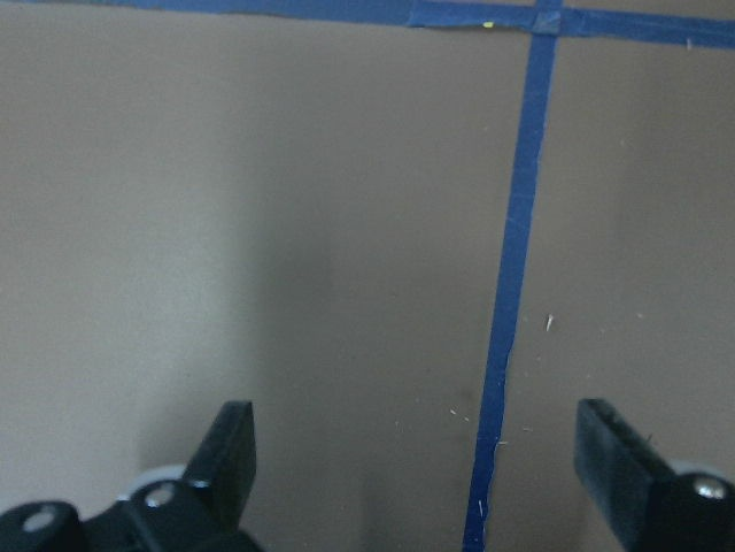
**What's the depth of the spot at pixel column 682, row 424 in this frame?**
0.220 m.

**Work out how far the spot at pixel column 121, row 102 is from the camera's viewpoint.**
0.212 m.

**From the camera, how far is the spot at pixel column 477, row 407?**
0.224 m.

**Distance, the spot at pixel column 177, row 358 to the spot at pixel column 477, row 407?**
0.128 m.

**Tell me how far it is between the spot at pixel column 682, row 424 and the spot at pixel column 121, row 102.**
0.261 m.

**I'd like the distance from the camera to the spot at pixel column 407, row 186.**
0.210 m.

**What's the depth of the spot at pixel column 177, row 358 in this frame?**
0.228 m.

